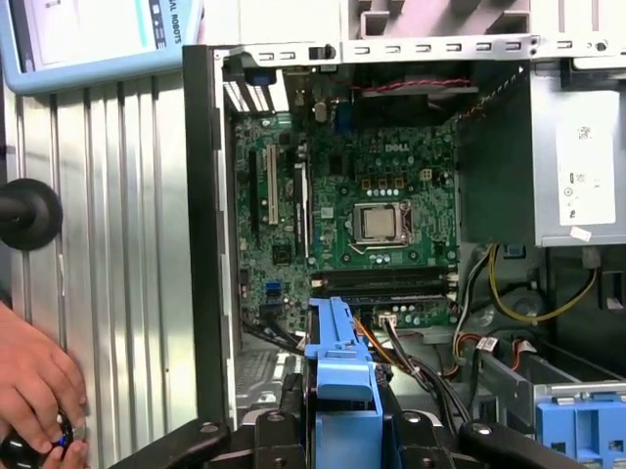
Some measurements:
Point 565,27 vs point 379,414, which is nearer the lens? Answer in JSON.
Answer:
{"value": "point 379,414"}
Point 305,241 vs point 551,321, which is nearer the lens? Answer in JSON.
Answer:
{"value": "point 305,241"}
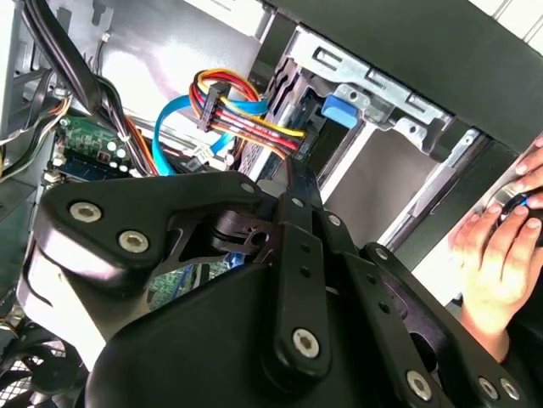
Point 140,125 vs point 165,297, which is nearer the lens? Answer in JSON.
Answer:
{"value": "point 140,125"}
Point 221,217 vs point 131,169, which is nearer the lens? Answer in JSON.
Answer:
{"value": "point 221,217"}
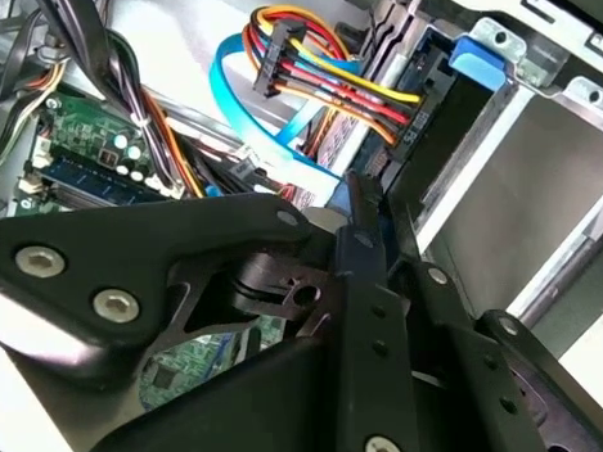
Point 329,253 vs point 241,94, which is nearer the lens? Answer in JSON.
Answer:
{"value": "point 329,253"}
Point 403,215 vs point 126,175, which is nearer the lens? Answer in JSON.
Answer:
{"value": "point 403,215"}
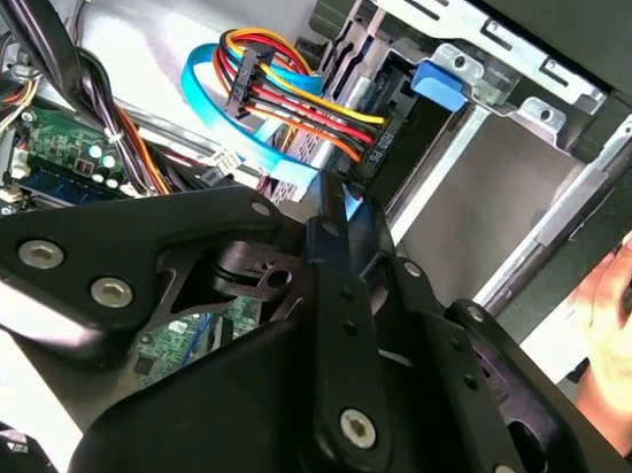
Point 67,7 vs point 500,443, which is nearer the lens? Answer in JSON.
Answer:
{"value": "point 500,443"}
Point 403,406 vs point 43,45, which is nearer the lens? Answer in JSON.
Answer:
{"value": "point 403,406"}
